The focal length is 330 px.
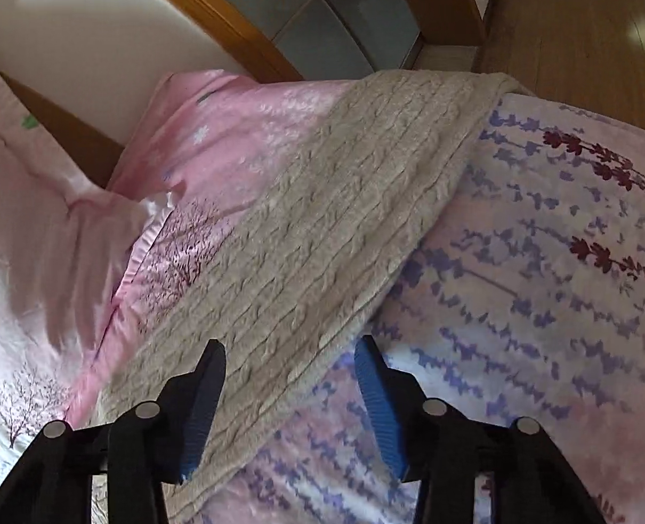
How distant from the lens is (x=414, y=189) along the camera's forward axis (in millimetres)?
132

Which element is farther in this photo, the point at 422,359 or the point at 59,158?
the point at 59,158

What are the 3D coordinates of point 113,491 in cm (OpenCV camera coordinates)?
(-3.9, 4.5, 4.3)

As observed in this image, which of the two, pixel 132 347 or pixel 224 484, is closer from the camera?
pixel 224 484

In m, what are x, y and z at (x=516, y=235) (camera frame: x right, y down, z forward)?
(0.069, -0.009, 0.101)

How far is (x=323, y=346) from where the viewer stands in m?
0.129

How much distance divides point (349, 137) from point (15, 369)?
312 mm

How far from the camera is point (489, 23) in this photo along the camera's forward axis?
2.548 feet

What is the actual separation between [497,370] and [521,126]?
3.79 inches

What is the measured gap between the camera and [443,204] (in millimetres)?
122

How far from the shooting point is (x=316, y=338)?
0.132 meters

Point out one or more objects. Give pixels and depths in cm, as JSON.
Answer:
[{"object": "pink floral bedsheet", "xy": [557, 290], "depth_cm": 8.7}]

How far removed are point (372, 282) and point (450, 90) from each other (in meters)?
0.102

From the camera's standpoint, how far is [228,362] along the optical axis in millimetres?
155

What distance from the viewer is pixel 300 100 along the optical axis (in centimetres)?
20.0

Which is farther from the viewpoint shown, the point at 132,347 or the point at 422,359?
the point at 132,347

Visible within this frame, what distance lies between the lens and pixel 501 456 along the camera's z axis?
0.198ft

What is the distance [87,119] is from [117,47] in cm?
9.5
